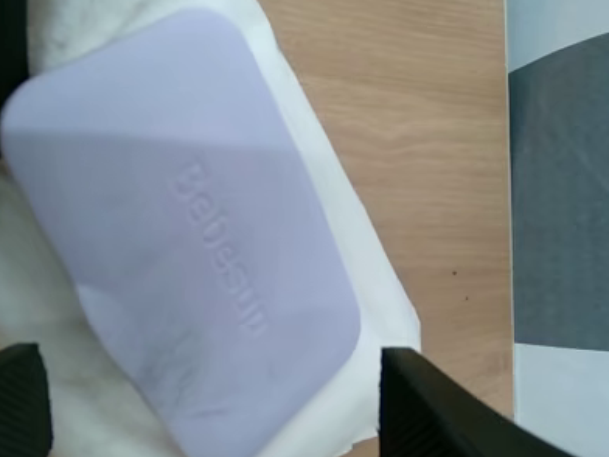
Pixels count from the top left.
What depth would a depth sensor at the camera report for the spot at pixel <345, 125>, in mm? Answer in JSON. -> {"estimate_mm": 272}
Say the depth of the spot at pixel <490, 453>. Give it in mm. Answer in JSON. -> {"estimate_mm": 77}
the depth at the spot at pixel <75, 434>, in mm? Answer in JSON. -> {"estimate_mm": 148}
what depth is the spot at pixel <123, 422> at
Give it in mm. Answer in JSON. -> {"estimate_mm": 151}
I'm trying to figure out if the spot at pixel <187, 195> or the spot at pixel <446, 31> is closer to the camera. Which? Answer in JSON. -> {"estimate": "spot at pixel <187, 195>"}
what depth is the spot at pixel <19, 308> at
Give it in mm. Answer in JSON. -> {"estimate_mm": 143}
